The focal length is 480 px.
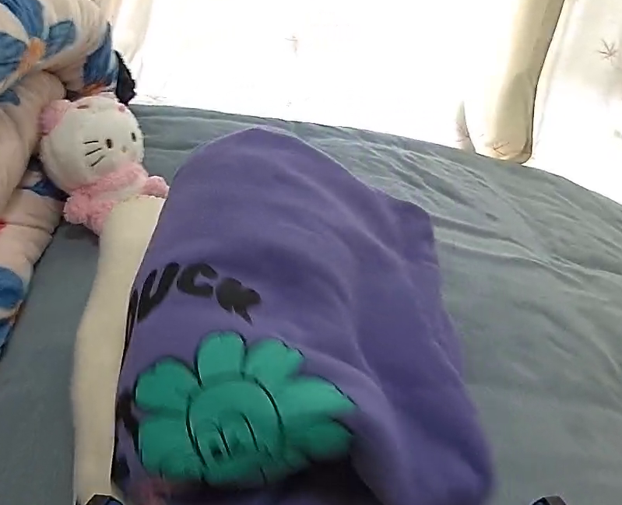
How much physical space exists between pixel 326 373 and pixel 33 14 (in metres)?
0.535

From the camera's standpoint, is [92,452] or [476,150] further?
[476,150]

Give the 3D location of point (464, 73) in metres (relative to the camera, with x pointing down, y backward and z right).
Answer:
(-0.432, -1.029, 0.344)

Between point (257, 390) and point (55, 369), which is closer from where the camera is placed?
point (257, 390)

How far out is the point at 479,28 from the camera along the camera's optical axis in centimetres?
96.6

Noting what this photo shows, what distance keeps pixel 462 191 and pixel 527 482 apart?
605 millimetres

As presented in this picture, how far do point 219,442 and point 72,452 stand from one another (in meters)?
0.259

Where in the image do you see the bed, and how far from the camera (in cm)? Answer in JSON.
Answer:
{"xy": [594, 322], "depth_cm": 61.3}

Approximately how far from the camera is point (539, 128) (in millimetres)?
1073

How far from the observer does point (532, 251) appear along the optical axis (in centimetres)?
74.1

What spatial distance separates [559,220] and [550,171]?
30.5 cm

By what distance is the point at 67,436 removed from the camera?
1.170ft

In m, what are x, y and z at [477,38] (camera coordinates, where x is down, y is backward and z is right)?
(-0.507, -0.978, 0.364)

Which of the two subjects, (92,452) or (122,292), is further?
(122,292)

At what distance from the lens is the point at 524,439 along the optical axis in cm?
42.8

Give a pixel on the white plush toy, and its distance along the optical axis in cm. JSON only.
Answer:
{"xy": [96, 149], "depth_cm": 60.1}

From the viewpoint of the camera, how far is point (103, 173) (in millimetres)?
611

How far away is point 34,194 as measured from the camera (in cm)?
56.3

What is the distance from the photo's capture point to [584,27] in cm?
93.2
